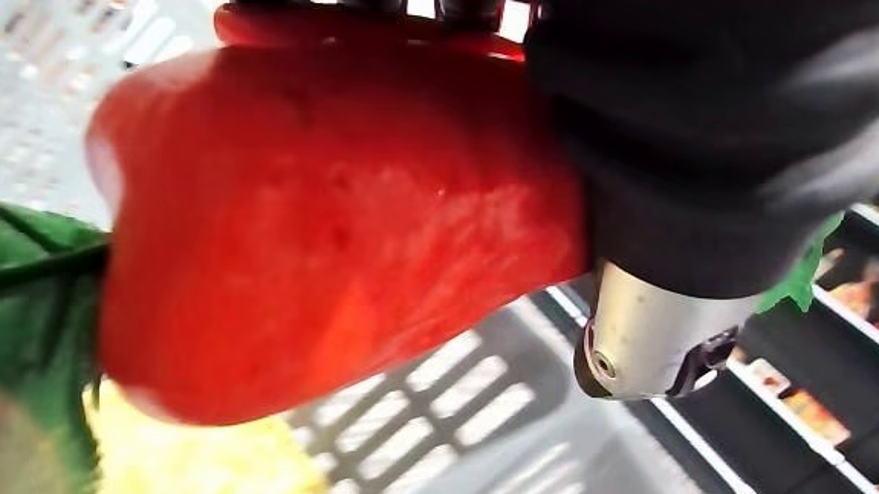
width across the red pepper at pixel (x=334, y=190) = 6.5 centimeters
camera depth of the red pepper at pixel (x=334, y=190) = 5.7 centimeters
